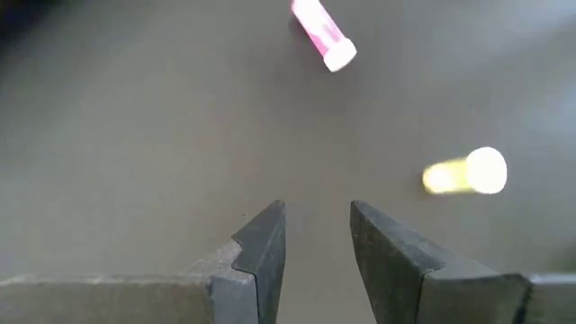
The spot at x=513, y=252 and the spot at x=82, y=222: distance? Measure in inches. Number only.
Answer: 14.1
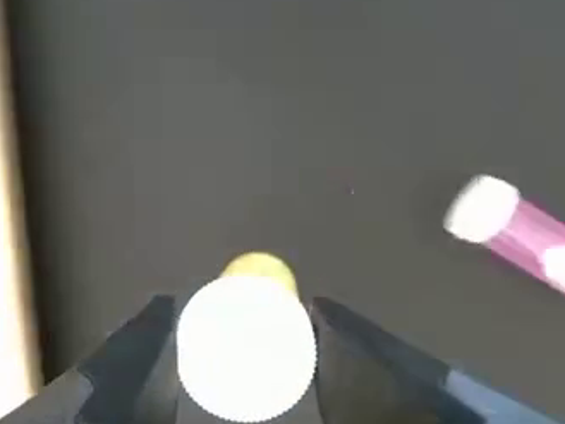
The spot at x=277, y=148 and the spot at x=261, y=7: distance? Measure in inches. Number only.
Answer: 2.5
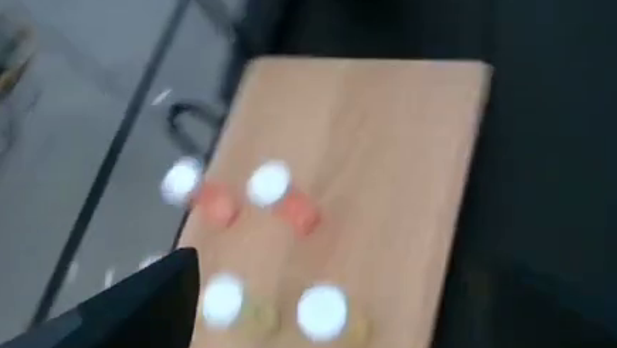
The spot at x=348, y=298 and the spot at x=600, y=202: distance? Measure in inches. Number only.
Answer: 7.0
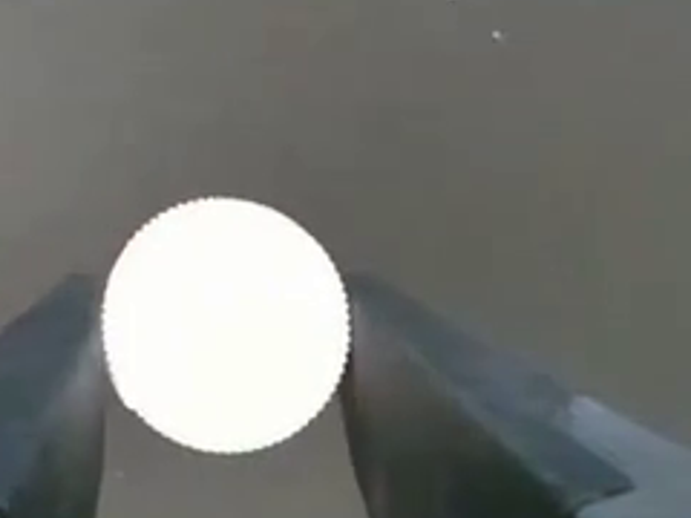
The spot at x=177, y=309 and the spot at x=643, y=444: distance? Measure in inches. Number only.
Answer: 1.9
